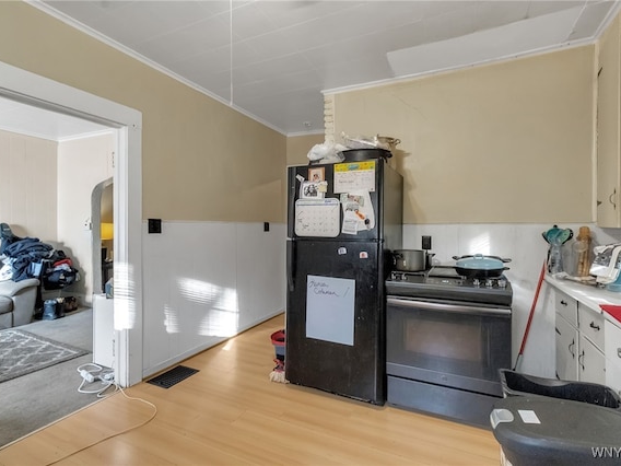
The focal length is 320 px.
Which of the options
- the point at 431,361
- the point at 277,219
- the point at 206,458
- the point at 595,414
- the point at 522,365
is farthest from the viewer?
the point at 277,219

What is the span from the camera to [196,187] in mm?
3031

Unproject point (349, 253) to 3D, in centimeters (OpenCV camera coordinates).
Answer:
(27, 14, 223)

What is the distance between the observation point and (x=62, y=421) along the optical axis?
79.0 inches

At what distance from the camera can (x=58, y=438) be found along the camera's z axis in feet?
6.06

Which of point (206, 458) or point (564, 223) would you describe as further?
point (564, 223)

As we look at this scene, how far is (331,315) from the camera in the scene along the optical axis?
228 centimetres

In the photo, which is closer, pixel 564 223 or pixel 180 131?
pixel 564 223

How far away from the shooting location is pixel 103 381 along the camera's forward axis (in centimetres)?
250

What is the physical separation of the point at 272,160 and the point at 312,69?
1.69 m

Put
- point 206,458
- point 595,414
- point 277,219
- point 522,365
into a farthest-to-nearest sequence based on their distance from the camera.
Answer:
point 277,219 → point 522,365 → point 206,458 → point 595,414

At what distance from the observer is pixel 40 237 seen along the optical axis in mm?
4821

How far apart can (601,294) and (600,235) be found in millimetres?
830

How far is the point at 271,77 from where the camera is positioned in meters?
2.86

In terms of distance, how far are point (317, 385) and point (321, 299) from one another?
64 cm

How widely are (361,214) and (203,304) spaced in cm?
187

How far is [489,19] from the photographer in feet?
6.84

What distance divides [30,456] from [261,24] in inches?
112

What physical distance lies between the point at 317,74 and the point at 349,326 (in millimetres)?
2118

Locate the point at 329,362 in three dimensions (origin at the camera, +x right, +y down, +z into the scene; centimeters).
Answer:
(13, 93, 230)

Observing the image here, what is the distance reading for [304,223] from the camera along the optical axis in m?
2.37

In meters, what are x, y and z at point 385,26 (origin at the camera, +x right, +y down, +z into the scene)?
(0.50, -1.38, 2.15)
